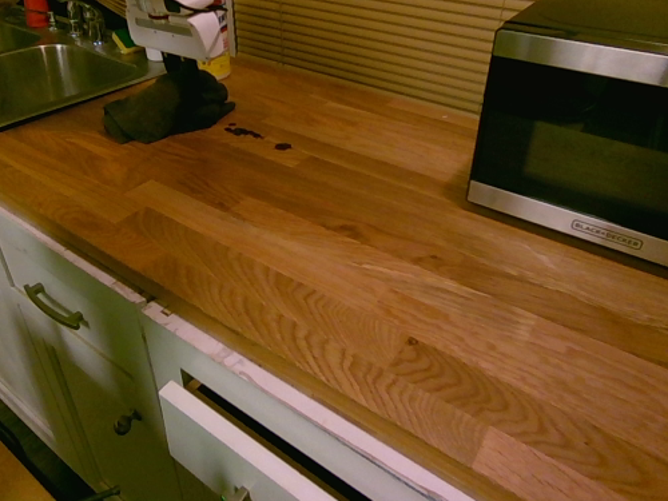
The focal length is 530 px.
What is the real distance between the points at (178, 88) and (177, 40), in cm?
10.5
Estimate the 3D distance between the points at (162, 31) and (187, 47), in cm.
5.9
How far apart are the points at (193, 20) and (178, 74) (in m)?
0.148
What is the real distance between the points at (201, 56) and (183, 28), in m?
0.050
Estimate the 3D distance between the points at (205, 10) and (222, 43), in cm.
5.6
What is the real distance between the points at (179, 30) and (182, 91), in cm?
13.1
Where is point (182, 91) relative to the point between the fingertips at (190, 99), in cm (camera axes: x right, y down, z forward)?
-1.2, -1.3, -1.0
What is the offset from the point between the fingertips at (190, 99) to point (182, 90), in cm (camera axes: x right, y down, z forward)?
-1.2, -1.5, -1.1
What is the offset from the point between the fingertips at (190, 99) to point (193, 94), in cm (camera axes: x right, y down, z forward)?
1.0, -0.6, -2.4
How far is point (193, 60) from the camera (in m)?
0.882
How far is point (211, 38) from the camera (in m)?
0.813
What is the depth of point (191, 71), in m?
0.893
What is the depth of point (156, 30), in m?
0.866
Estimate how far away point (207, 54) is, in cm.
81.6
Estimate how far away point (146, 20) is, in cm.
87.5
